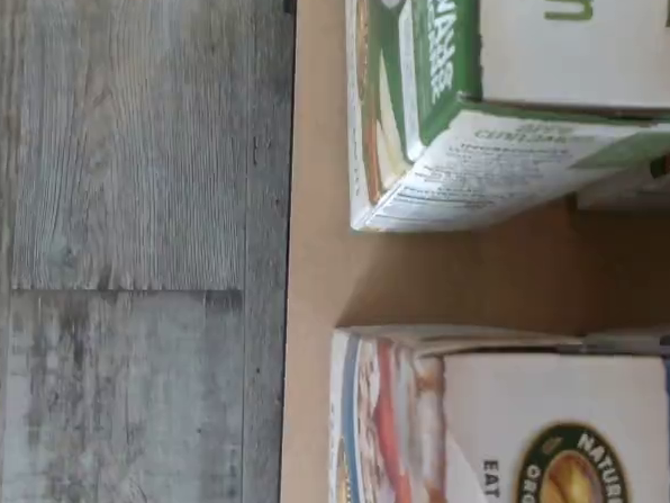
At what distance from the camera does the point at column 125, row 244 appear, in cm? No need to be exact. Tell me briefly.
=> The range from the camera to the point at column 125, row 244 is 40 cm.
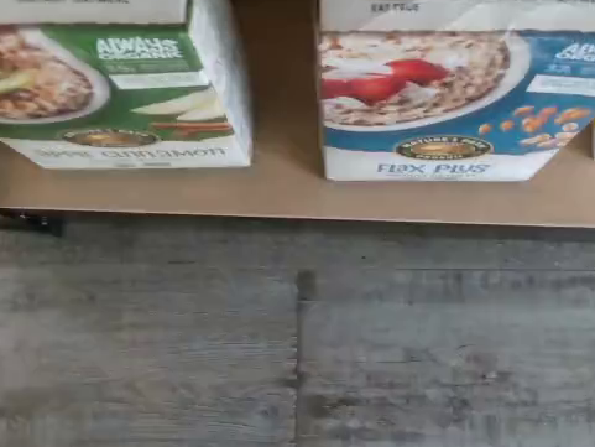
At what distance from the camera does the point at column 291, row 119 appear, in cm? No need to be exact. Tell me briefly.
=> The range from the camera to the point at column 291, row 119 is 47 cm.
